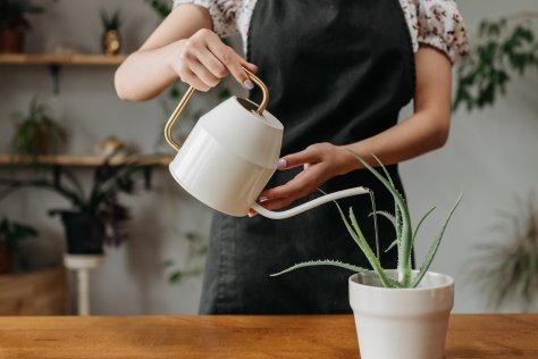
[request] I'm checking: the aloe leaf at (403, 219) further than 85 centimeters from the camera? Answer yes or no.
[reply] Yes
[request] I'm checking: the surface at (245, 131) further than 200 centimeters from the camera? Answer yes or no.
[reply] No
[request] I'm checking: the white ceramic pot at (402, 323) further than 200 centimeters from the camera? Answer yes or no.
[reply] No
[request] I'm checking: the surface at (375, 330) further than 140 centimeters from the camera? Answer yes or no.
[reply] No
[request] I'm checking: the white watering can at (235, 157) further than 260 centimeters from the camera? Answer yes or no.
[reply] No
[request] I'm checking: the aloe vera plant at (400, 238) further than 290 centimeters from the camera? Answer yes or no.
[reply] No
